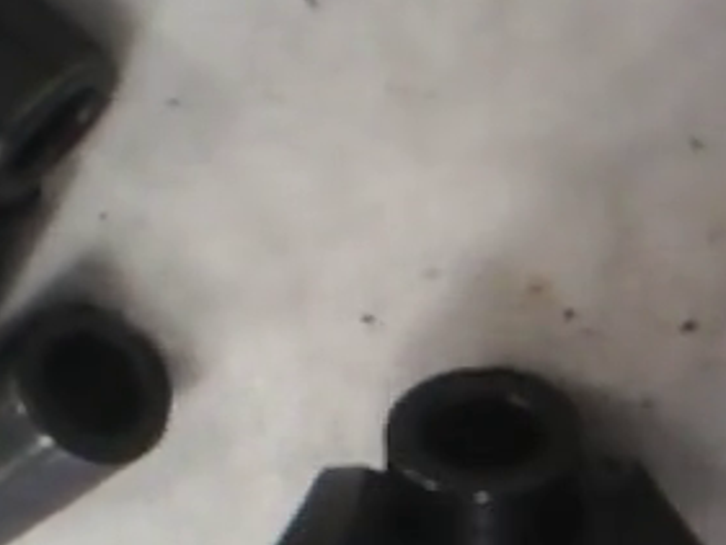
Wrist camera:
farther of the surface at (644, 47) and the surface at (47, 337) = surface at (47, 337)
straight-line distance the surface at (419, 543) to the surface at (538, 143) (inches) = 1.4
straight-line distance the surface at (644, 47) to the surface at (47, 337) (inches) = 2.6
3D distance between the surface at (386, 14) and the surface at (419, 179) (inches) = 0.6
